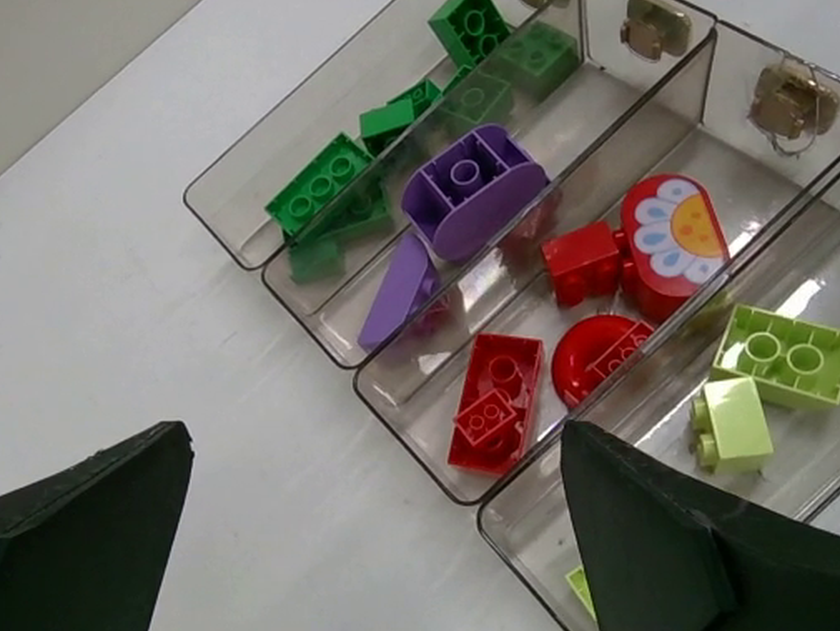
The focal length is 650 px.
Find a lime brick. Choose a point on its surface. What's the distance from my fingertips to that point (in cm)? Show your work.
Where the fingertips would meet: at (369, 435), depth: about 14.9 cm
Lime brick: at (799, 362), depth: about 26.8 cm
Ahead = object depth - fingertip depth = 26.8 - 14.9 = 11.9 cm
Right of the fingertips: about 17.3 cm
Down from the fingertips: about -1.7 cm
Total distance = sqrt(ahead^2 + right^2 + down^2) = sqrt(11.9^2 + 17.3^2 + (-1.7)^2) = 21.1 cm
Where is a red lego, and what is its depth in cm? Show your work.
Pixel: (496, 408)
Edge pixels: (483, 472), (510, 337)
Apparent size = sqrt((510 - 483)^2 + (472 - 337)^2) = 138 px
True size: about 6.5 cm
Depth = focal length * true size / apparent size = 650 * 6.5 / 138 = 30.6 cm
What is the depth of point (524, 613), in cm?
28.3
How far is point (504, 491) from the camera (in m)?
0.249
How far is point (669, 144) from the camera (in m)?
0.340
